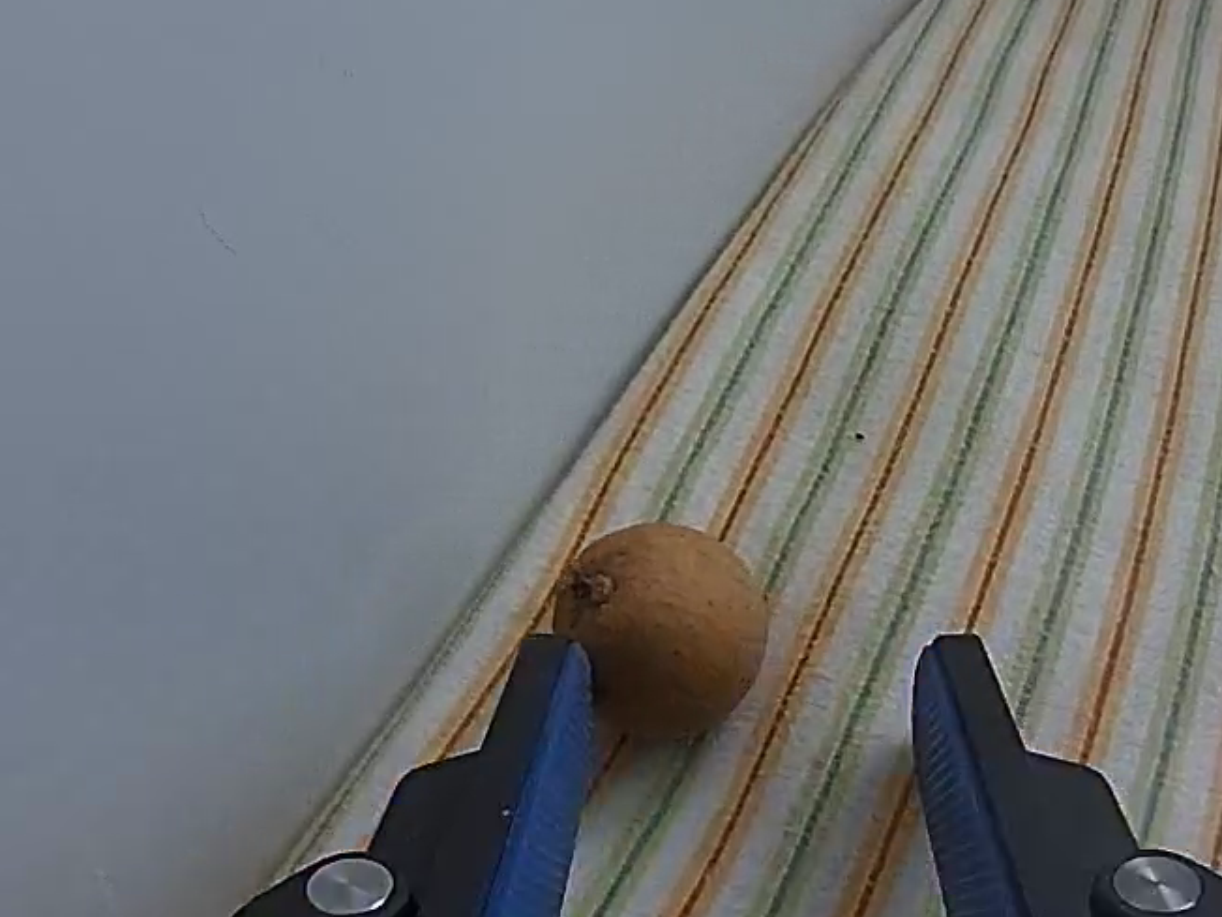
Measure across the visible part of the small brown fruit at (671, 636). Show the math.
Physical span ≈ 2.4 cm
Opposite edges: (618, 532), (715, 722)
Apparent span = √((715 − 618)² + (722 − 532)²) = 213 px
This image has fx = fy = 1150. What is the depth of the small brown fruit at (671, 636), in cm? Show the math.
Distance from the camera = focal length × physical span ÷ apparent span = 1150 × 2.4 ÷ 213 = 13.0 cm
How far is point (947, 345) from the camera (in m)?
0.16
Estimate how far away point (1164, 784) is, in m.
0.12
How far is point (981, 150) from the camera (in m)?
0.19
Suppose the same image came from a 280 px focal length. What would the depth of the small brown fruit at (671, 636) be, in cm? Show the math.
Distance from the camera = focal length × physical span ÷ apparent span = 280 × 2.4 ÷ 213 = 3.2 cm
